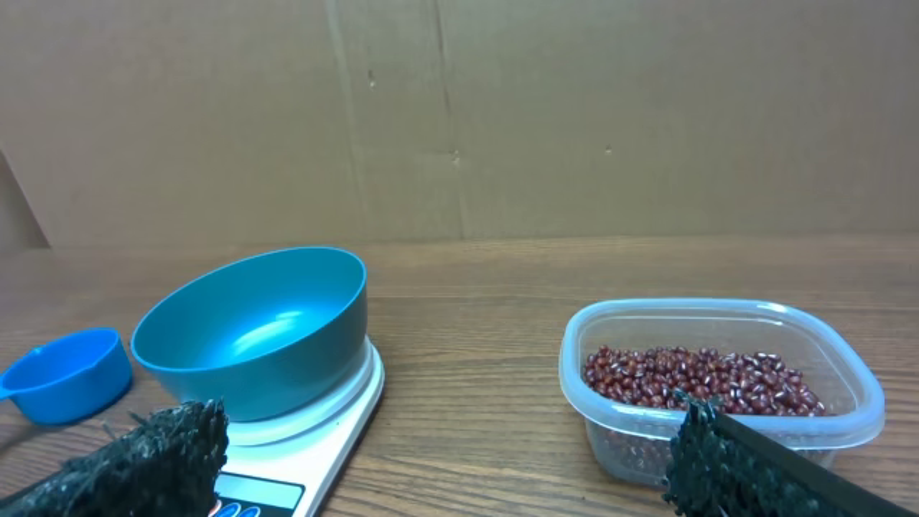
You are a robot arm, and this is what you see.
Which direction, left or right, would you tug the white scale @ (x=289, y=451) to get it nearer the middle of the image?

right

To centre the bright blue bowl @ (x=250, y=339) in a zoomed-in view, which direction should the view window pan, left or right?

left

